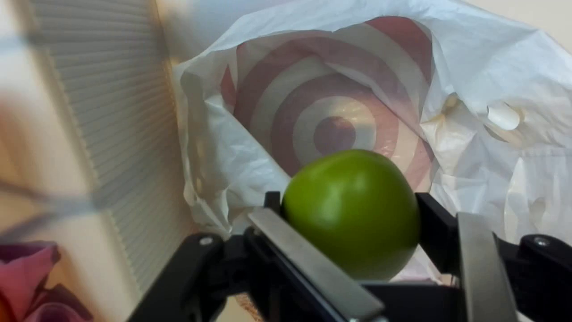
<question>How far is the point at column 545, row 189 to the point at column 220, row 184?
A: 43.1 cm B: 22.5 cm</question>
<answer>B</answer>
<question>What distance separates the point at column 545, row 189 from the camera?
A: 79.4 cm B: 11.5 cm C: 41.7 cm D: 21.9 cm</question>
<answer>D</answer>
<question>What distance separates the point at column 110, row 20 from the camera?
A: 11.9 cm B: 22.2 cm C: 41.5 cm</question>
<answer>B</answer>
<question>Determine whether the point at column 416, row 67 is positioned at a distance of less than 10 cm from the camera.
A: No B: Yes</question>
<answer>A</answer>
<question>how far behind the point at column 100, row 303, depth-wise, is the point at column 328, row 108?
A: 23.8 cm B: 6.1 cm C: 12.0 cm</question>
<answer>C</answer>
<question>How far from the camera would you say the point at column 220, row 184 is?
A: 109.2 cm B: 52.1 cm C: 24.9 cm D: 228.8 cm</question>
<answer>C</answer>
